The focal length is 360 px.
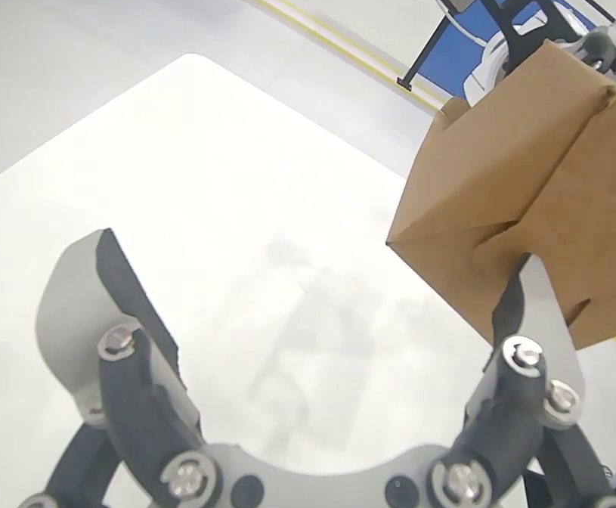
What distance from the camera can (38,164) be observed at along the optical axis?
340 millimetres

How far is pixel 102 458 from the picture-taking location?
7.7 cm

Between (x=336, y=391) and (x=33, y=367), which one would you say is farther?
(x=336, y=391)

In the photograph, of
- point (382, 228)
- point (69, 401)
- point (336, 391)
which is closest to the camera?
point (69, 401)

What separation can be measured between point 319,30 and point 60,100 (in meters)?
2.13

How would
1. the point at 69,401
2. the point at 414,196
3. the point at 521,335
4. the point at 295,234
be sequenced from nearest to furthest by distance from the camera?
the point at 521,335 < the point at 414,196 < the point at 69,401 < the point at 295,234

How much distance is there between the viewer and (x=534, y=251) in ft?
0.37

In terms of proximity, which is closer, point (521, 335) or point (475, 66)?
point (521, 335)

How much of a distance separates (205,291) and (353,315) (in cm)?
16.3

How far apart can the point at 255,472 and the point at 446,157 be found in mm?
125

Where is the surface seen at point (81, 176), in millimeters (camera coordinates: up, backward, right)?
(75, -352, -218)

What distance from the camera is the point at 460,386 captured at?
42.0cm

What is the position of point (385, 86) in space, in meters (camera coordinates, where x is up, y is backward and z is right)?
(1.287, -2.688, 0.597)

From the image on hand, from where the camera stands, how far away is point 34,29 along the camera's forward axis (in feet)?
4.54

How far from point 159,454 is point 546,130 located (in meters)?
0.12

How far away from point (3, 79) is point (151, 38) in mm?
739

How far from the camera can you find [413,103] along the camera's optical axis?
272.0 centimetres

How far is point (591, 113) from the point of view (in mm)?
85

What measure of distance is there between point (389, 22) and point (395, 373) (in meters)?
2.93

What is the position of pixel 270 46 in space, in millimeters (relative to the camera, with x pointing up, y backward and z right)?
(1314, -2236, -237)

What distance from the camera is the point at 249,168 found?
18.67 inches

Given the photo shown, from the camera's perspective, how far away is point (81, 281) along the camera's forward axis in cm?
8.4

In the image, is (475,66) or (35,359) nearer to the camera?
(35,359)
